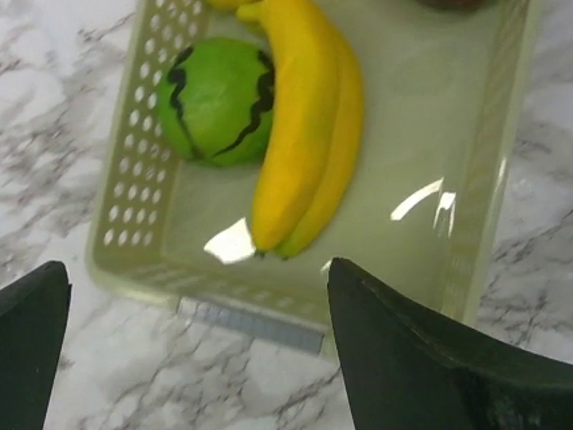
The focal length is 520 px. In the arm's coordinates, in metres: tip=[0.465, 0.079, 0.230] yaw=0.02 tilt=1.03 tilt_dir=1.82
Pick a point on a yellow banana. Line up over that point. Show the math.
Yellow banana: pixel (347, 133)
Going straight down, the gripper lands at: (322, 269)
Gap right in the image ≈ 0.025 m
Gap up in the image ≈ 0.079 m
Image right, in the arm's axes = (cos(yaw), sin(yaw)) = (cos(0.02), sin(0.02)) = (1.000, 0.020)
Image up, in the arm's axes = (-sin(yaw), cos(yaw)) = (-0.020, 1.000)
Move = gap right × image right + gap up × image up = 0.025 × (1.000, 0.020) + 0.079 × (-0.020, 1.000) = (0.023, 0.080) m
New position = tip + move = (0.465, 0.079) + (0.023, 0.080) = (0.488, 0.159) m
Distance to move = √(0.023² + 0.080²) = 0.083 m
Lined up before the move (within 0.02 m)? 0.083 ≥ 0.02, so no
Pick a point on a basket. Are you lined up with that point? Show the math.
Basket: pixel (414, 221)
Going straight down, the gripper lands at: (322, 269)
Gap right in the image ≈ 0.059 m
Gap up in the image ≈ 0.029 m
Image right, in the arm's axes = (cos(yaw), sin(yaw)) = (cos(0.02), sin(0.02)) = (1.000, 0.020)
Image up, in the arm's axes = (-sin(yaw), cos(yaw)) = (-0.020, 1.000)
Move = gap right × image right + gap up × image up = 0.059 × (1.000, 0.020) + 0.029 × (-0.020, 1.000) = (0.058, 0.030) m
New position = tip + move = (0.465, 0.079) + (0.058, 0.030) = (0.523, 0.109) m
Distance to move = √(0.058² + 0.030²) = 0.065 m
Lined up (within 0.02 m)? 0.065 ≥ 0.02, so no
